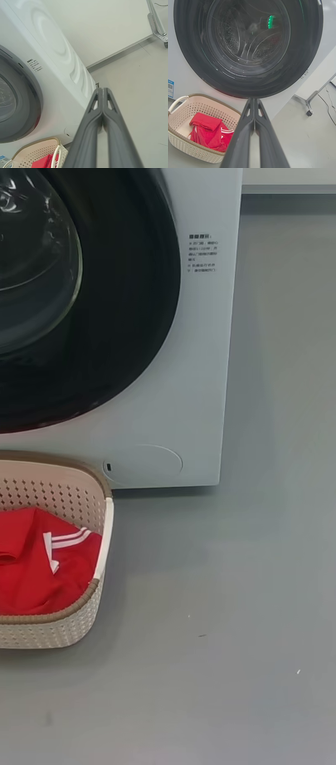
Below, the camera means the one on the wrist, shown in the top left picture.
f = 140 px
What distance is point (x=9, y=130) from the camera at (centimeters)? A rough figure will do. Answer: Roughly 59 centimeters
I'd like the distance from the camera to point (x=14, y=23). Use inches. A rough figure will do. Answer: Roughly 16 inches
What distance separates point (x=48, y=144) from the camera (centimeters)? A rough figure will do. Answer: Roughly 64 centimeters
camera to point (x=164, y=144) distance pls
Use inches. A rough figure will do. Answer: Roughly 18 inches
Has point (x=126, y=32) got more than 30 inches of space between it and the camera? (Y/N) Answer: Y
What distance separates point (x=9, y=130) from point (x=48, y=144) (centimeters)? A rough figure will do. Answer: Roughly 18 centimeters
